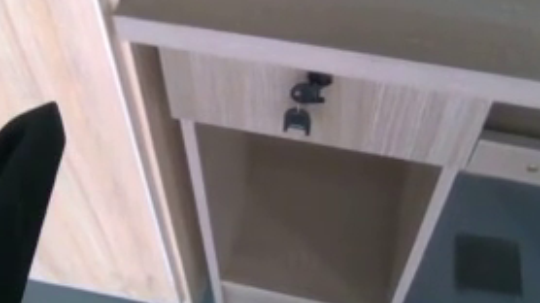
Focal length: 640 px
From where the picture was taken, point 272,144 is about 117cm away.
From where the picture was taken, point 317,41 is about 52cm away.
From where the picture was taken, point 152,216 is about 79cm away.
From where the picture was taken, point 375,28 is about 53cm away.
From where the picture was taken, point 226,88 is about 59cm away.
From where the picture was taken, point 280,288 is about 101cm away.
